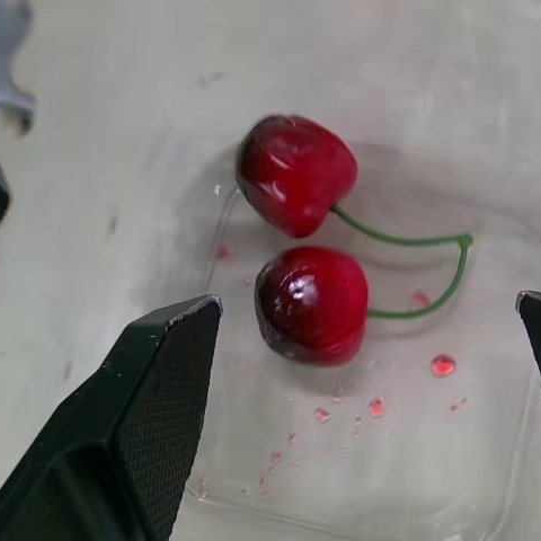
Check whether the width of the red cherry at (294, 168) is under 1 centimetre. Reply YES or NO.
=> NO
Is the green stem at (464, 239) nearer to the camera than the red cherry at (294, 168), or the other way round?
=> the red cherry
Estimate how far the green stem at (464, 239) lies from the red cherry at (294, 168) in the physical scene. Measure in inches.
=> around 2.3 inches
